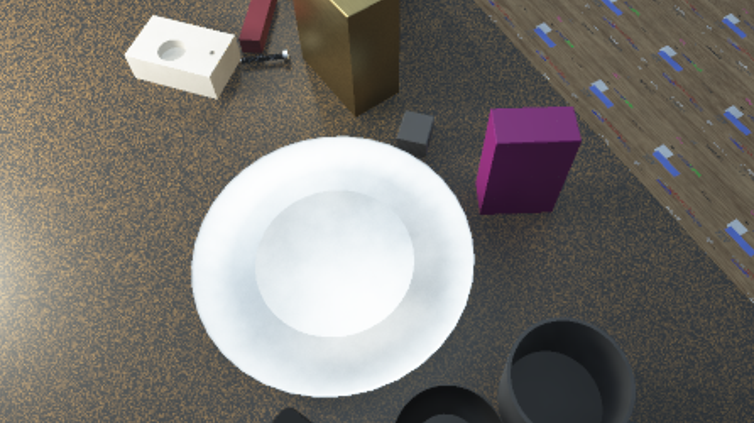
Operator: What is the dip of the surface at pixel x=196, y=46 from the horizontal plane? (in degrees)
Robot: About 0 deg
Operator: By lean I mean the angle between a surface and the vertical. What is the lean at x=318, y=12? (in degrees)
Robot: About 0 deg
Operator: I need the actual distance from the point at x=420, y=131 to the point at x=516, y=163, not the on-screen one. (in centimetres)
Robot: About 14 cm
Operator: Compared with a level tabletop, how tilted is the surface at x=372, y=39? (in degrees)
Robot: About 90 deg
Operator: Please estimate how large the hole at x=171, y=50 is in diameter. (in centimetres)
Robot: About 3 cm
